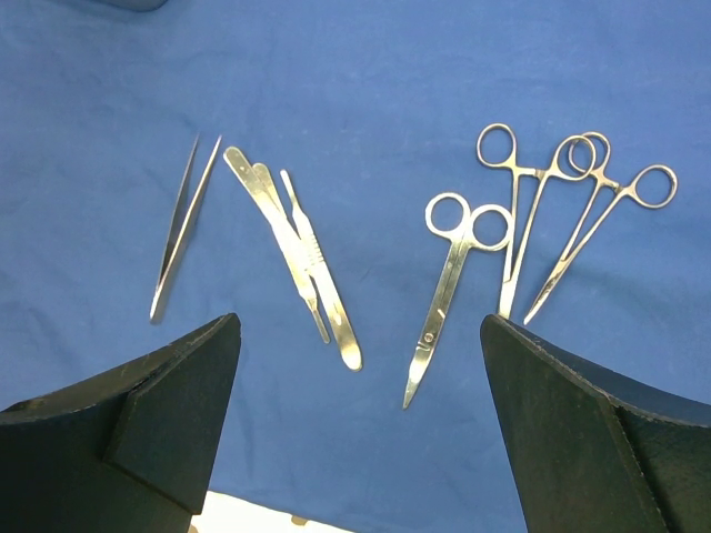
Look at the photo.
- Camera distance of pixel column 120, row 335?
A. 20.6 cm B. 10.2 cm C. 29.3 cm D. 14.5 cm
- C
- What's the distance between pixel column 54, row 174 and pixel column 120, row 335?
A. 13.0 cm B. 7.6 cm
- A
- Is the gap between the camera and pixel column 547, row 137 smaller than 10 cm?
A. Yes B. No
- B
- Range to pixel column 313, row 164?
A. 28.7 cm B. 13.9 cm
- A
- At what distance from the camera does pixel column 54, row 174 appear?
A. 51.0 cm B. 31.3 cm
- B
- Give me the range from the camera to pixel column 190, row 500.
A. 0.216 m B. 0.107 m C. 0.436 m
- B
